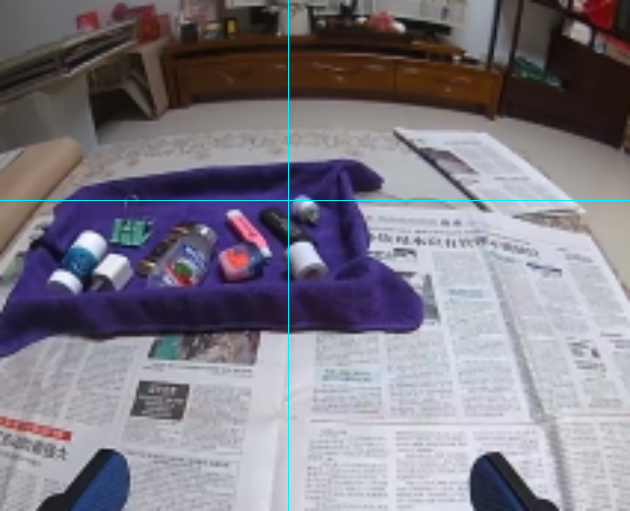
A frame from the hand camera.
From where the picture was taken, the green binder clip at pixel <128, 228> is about 39.5 cm away.
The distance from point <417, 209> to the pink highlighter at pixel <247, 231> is 19.9 cm.
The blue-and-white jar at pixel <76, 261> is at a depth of 33.0 cm.
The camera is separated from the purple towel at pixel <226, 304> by 30.0 cm.
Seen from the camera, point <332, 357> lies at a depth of 29.3 cm.
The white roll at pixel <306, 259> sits 33.4 cm from the camera.
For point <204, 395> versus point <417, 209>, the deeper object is point <417, 209>.
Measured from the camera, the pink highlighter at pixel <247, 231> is 39.1 cm away.
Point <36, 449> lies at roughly 21.9 cm from the camera.
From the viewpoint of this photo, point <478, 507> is 8.7 cm away.
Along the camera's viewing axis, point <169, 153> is 59.7 cm out.
